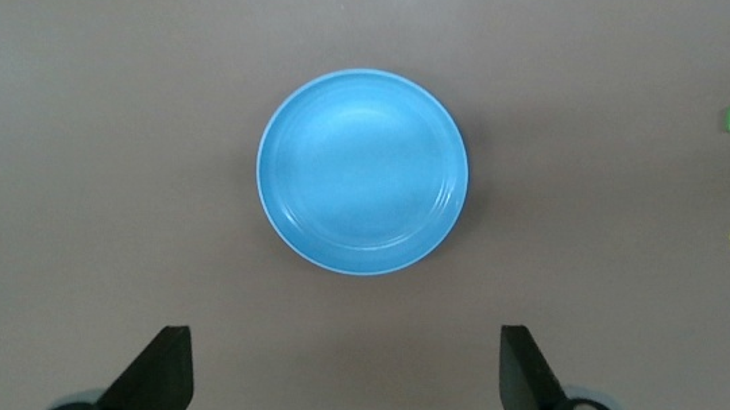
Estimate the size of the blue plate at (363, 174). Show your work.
Actual size ≈ 19.7 cm
Edges: (288, 98), (436, 246)
Size in pixels = √((436 − 288)² + (246 − 98)²) = 209 px
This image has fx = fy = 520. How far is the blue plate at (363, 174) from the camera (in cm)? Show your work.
Depth = focal length × actual size / size in pixels = 520 × 19.7 / 209 = 49.0 cm
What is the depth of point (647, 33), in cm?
48.5
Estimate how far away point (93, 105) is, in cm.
50.7
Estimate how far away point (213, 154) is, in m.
0.513
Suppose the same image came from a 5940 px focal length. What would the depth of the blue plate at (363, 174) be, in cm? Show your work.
Depth = focal length × actual size / size in pixels = 5940 × 19.7 / 209 = 559.9 cm
